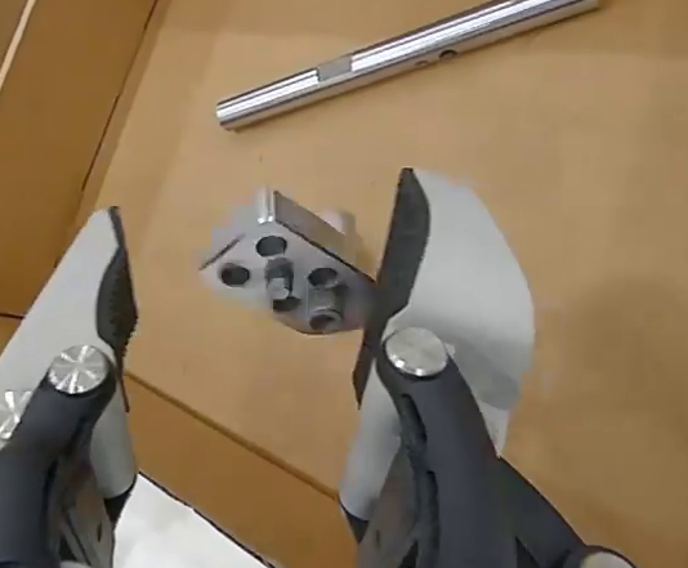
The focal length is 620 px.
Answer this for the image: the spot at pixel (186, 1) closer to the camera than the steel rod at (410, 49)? no
